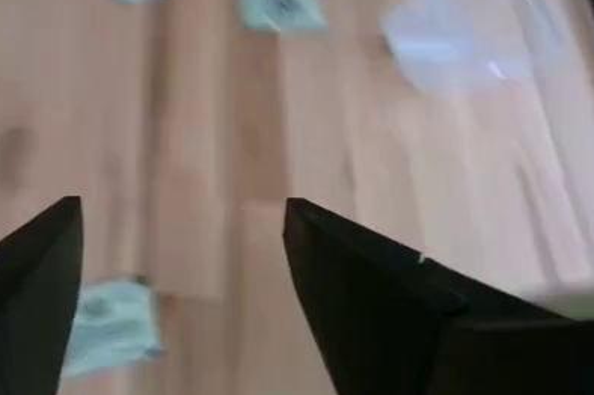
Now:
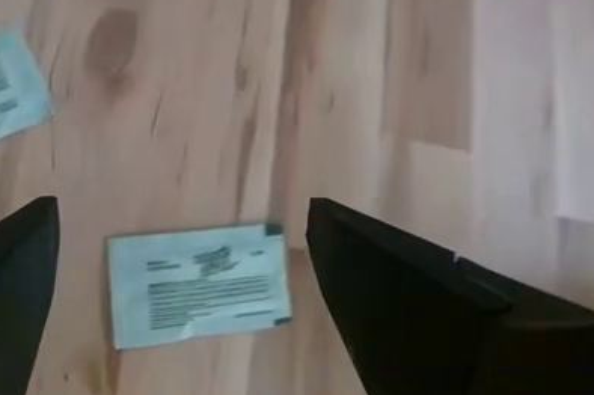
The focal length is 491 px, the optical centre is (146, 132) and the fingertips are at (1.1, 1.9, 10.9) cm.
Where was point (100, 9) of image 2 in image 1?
out of view
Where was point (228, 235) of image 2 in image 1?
[103, 289]
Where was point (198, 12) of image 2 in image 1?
[72, 124]
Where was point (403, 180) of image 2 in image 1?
[240, 236]
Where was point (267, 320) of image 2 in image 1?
[140, 352]
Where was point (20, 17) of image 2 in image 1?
out of view
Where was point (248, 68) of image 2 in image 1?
[112, 162]
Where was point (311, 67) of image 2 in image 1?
[162, 156]
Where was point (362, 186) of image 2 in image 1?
[208, 241]
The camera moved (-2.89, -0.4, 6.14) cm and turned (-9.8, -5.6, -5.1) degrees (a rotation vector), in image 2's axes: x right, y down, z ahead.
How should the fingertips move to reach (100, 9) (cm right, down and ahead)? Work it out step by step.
In image 1: out of view, so can't triangulate
Depth by eye ≈ 16.9 cm
Right of the camera = (x − centre x) × depth / focal length = (100 − 146) × 16.9 / 491 = -1.6 cm
Down from the camera = (y − centre y) × depth / focal length = (9 − 132) × 16.9 / 491 = -4.2 cm
From the fingertips = (right, down, depth) − fingertips = (-1.6, -4.2, 16.9) − (1.1, 1.9, 10.9) = (-2.7, -6.1, 6.0) cm
Between the fingers? no
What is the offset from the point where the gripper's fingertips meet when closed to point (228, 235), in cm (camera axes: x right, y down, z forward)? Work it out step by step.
In image 1: (103, 289)
Lens distortion: small
Corrected for the turn = (103, 289) rotated by (9.8, 5.6, 5.1) degrees = (142, 198)
Shift in x = 142 − 228 = -86 px
Pixels from centre = 142 − 146 = -4 px
Depth = (focal length × move right − pixels from centre × move ahead) / shift = (491 × (-2.89) − (-4) × 6.14) / (-86) = (-1418.99 − (-24.56)) / (-86) = -1394.43 / (-86) = 16.2 cm
Right of the camera = (x − centre x) × depth / focal length = (228 − 146) × 16.2 / 491 = 2.7 cm
Down from the camera = (y − centre y) × depth / focal length = (235 − 132) × 16.2 / 491 = 3.4 cm
From the fingertips = (right, down, depth) − fingertips = (2.7, 3.4, 16.2) − (1.1, 1.9, 10.9) = (1.6, 1.5, 5.3) cm
Between the fingers? no
